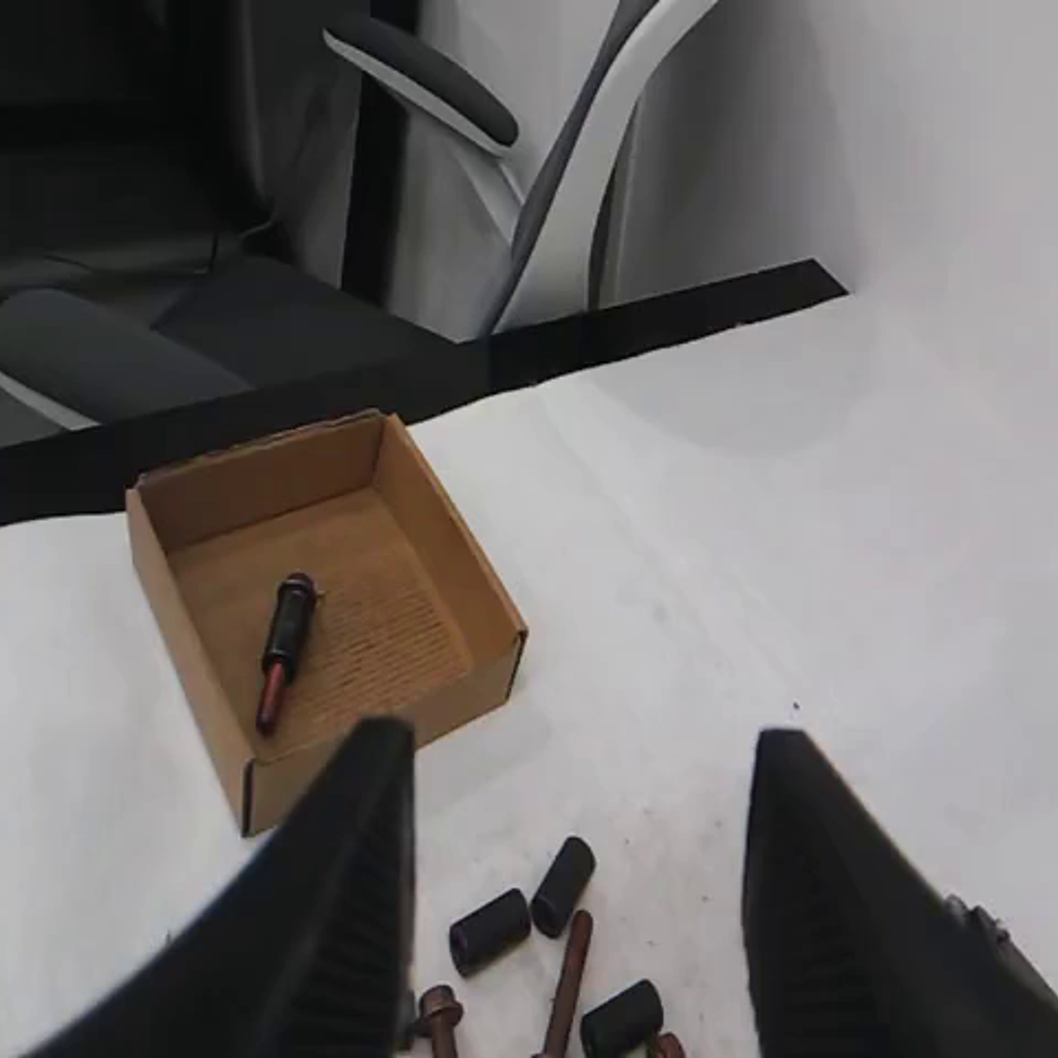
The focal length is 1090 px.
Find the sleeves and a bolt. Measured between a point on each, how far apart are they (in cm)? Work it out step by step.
Sleeves: at (490, 933), depth ≈ 37.8 cm
Bolt: at (569, 988), depth ≈ 37.1 cm
Gap in the image plane ≈ 3.2 cm
Depth gap = 37.8 - 37.1 = 0.7 cm
Straight-line distance = √(gap in the image plane² + depth gap²) = √(3.2² + 0.7²) = 3.3 cm
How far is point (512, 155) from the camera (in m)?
1.100
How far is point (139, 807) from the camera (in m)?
0.399
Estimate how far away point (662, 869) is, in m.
0.424
